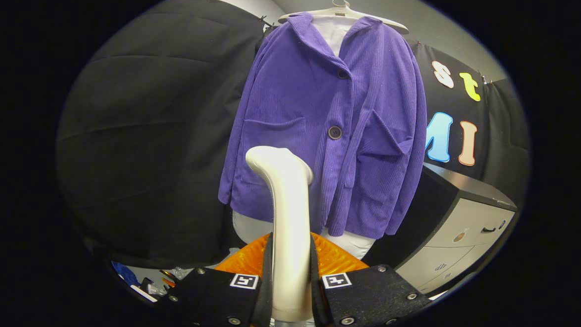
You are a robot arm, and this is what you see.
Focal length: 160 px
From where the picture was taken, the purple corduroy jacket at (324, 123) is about 25.0 centimeters away.
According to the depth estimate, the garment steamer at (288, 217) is 11.7 centimeters from the camera.
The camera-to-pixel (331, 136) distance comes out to 23.7 centimeters.
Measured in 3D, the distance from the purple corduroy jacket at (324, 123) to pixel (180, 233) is 97.3 centimeters.
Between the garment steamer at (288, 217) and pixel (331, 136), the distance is 16.5 centimeters.
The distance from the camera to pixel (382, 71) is 20.6 centimeters.
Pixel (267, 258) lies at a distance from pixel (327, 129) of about 21.2 centimeters.
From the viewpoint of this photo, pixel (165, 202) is 61.5 centimeters away.
